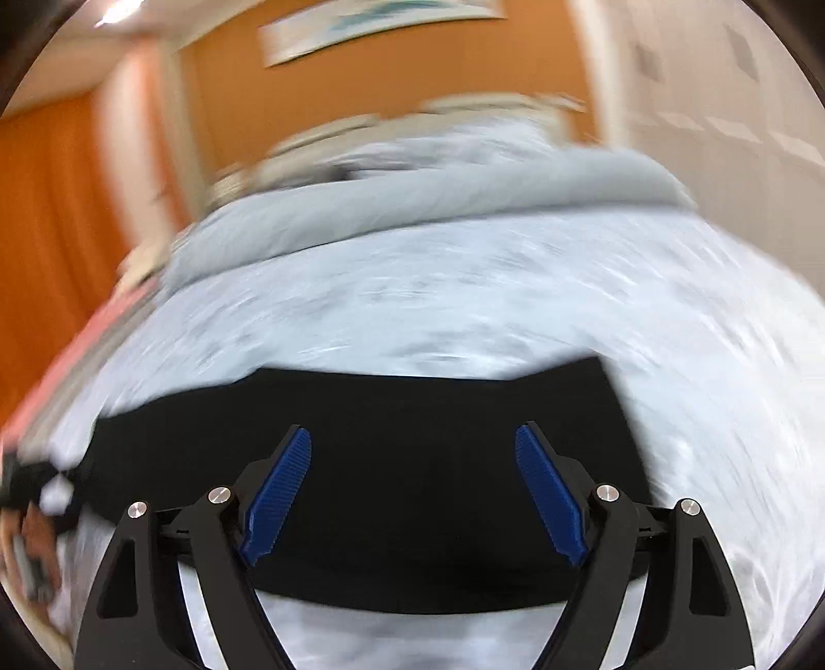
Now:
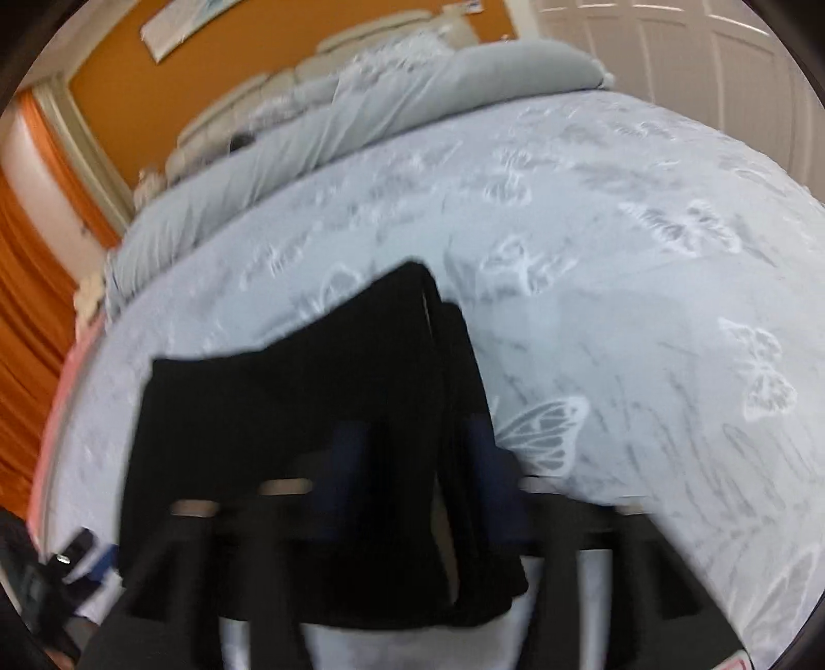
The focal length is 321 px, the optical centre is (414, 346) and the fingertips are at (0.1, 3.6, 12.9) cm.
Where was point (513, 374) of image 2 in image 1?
[643, 427]
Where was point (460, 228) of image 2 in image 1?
[582, 313]
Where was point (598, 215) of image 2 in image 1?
[686, 322]
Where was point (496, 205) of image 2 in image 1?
[610, 301]
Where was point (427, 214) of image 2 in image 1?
[551, 296]
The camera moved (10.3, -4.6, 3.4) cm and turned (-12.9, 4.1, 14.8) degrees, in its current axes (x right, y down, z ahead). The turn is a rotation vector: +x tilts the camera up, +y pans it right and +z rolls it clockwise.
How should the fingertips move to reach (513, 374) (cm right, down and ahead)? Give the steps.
In image 1: (643, 427)
Lens distortion: too large to triangulate
Estimated depth ≈ 17.8 cm
Right of the camera ≈ 5.7 cm
Down from the camera ≈ 1.6 cm
From the fingertips = (right, down, depth) - fingertips = (5.7, 1.6, 17.8) - (0.1, 3.6, 12.9) = (5.6, -2.0, 4.9) cm
Between the fingers? no
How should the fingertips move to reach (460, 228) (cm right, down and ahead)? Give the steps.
In image 1: (582, 313)
Lens distortion: too large to triangulate
Estimated depth ≈ 28.5 cm
Right of the camera ≈ 4.3 cm
Down from the camera ≈ -11.1 cm
From the fingertips = (right, down, depth) - fingertips = (4.3, -11.1, 28.5) - (0.1, 3.6, 12.9) = (4.2, -14.7, 15.6) cm
Between the fingers? no
